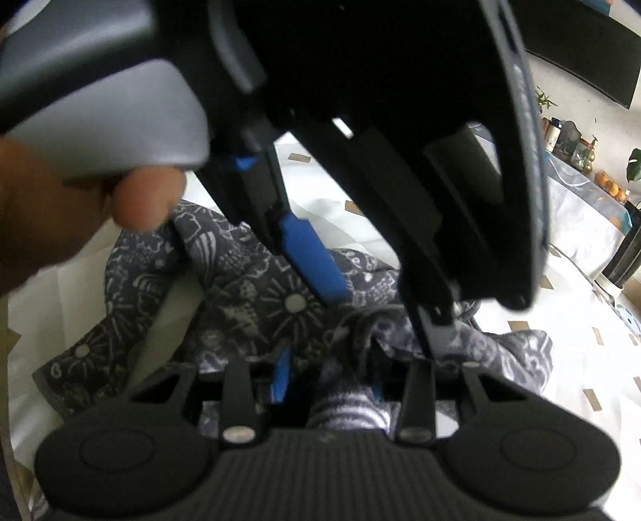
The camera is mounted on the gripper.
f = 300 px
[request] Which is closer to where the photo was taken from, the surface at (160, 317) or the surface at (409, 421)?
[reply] The surface at (409, 421), I think.
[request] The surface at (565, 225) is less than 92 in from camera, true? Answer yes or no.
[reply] yes
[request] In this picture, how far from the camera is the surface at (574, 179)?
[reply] About 38.5 in.
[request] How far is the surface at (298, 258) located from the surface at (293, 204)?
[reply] Best guess: 13.6 in.
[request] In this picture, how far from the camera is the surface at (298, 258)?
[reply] About 5.3 in from the camera.
